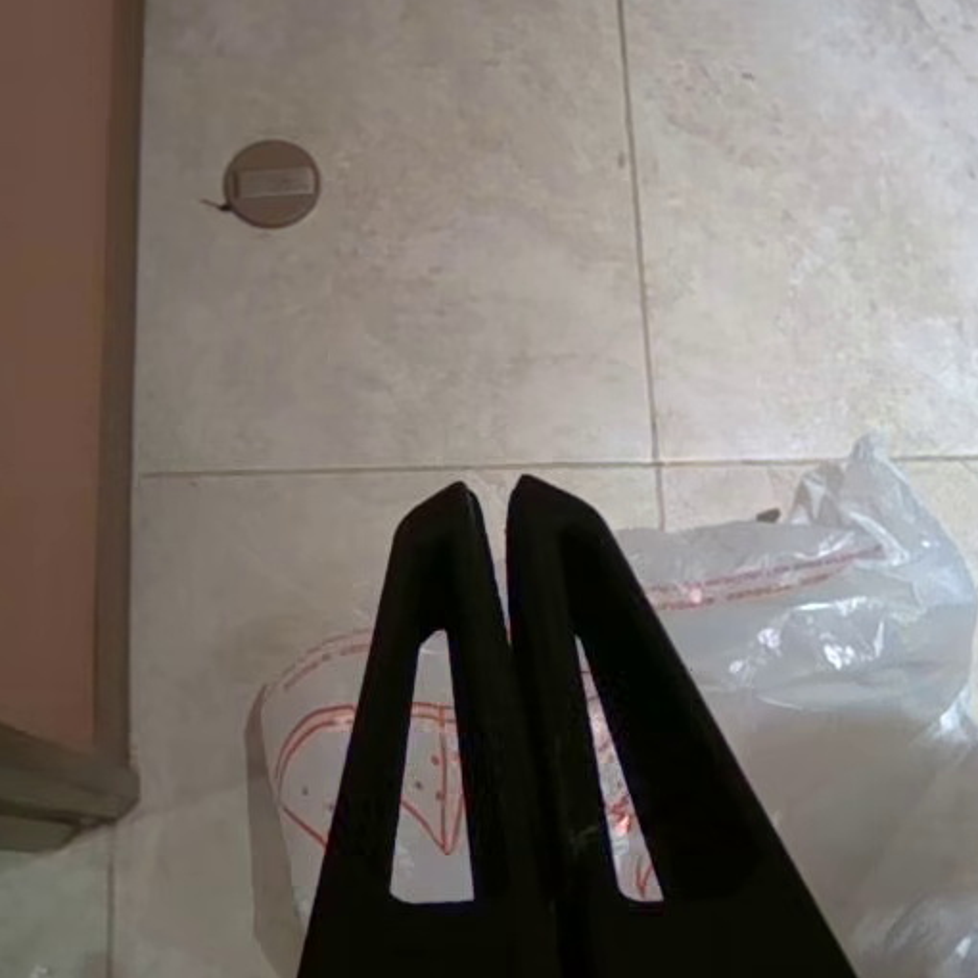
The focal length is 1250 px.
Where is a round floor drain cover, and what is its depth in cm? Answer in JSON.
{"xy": [269, 183], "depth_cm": 74.5}
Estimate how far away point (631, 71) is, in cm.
76.9
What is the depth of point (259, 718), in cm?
66.0
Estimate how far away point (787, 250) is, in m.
0.738
